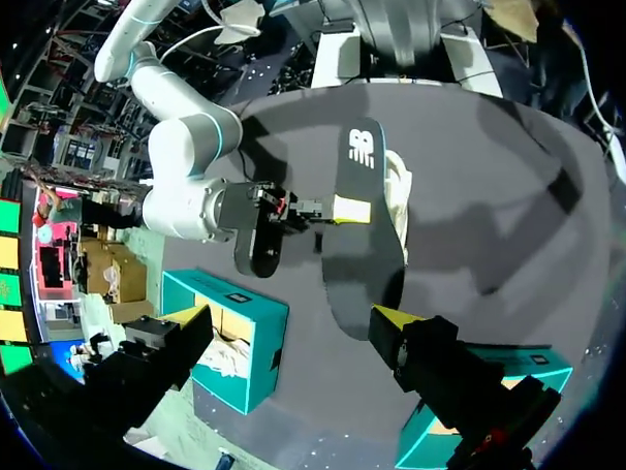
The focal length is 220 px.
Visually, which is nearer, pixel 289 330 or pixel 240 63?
pixel 289 330

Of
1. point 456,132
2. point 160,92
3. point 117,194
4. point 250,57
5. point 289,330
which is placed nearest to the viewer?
point 160,92

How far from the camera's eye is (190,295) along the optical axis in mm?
635

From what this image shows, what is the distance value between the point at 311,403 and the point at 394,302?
496mm

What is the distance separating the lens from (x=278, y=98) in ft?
1.928

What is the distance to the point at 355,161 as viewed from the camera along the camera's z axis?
0.800 ft

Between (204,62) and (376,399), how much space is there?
2736mm

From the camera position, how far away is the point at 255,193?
20.0cm

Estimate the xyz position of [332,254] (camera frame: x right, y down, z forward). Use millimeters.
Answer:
(20, 21, 232)

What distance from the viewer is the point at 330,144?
51.2 cm

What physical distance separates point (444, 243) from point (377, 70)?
3.202ft

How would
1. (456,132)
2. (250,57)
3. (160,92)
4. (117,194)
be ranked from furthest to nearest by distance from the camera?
(117,194) → (250,57) → (456,132) → (160,92)

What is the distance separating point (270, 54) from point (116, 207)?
3.384m

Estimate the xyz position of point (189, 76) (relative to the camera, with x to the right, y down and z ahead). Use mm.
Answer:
(-1322, -1733, 1636)

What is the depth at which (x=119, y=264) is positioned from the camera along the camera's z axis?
1778 mm

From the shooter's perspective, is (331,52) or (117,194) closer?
(331,52)

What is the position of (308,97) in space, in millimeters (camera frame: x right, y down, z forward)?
(-8, -398, 545)

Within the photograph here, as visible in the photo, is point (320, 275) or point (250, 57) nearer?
point (320, 275)

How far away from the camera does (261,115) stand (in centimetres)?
60.7

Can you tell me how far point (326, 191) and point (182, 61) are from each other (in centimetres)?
217.0

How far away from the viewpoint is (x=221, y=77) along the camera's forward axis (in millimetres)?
1818

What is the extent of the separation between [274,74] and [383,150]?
1.889 meters

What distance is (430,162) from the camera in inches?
16.39
